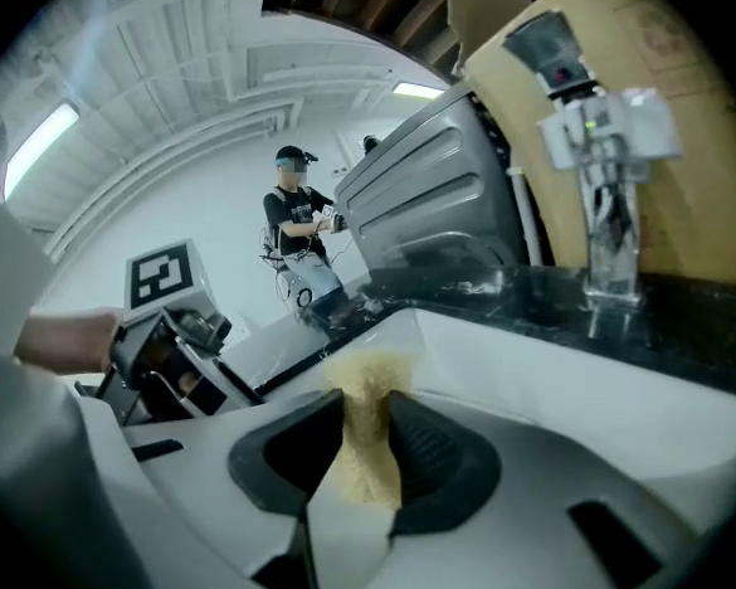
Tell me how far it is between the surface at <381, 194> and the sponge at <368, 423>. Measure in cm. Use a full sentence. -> The 3D distance between the surface at <381, 194> and the sponge at <368, 423> comes to 51.8 cm.
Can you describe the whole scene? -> This is a wide-angle view from a gripper working at a white sink set in a shiny dark countertop, with a metallic faucet and brown cardboard behind it. Another gripper with a black-and-white square marker is on the left. Further back, a person in a black T-shirt and cap stands near a large grey panel in a white room with bright ceiling lights.
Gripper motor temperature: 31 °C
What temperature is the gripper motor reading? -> The gripper motor is reading 31 °C.
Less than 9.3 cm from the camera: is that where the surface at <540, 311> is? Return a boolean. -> false
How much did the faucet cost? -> Can't tell from the photo.
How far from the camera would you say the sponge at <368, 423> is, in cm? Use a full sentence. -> The sponge at <368, 423> is at a depth of 9.7 cm.
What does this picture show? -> A gripper holds a yellowish sponge over a white sink with a dark countertop, while a person in a black T-shirt is in the background.
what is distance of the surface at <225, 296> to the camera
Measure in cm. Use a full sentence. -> The surface at <225, 296> lies at roughly 179.7 cm from the camera.
